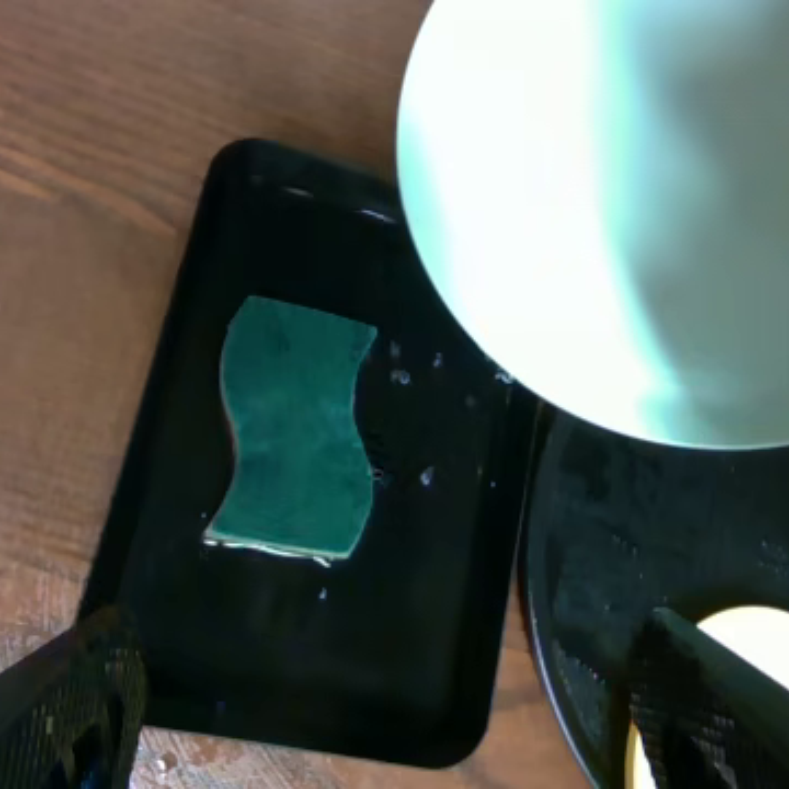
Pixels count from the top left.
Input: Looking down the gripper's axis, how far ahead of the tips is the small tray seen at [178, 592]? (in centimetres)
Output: 18.8 centimetres.
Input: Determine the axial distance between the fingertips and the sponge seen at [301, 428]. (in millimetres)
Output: 231 millimetres from the fingertips.
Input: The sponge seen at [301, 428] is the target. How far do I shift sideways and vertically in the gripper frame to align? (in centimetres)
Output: To center the sponge seen at [301, 428] on the tool axis, the gripper moves 4.2 centimetres to the left and 9.3 centimetres down.
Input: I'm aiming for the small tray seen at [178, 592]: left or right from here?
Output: It's left for the small tray seen at [178, 592].
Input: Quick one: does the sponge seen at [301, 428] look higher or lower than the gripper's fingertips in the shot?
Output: In the shot, the sponge seen at [301, 428] appears higher than the gripper's fingertips.
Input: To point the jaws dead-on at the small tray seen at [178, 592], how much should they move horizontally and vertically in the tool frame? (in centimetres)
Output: It's 9.8 centimetres to the left and 15.9 centimetres down in the gripper's frame.
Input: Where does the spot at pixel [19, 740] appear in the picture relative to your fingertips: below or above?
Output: The spot at pixel [19, 740] appears below the fingertips in the picture.
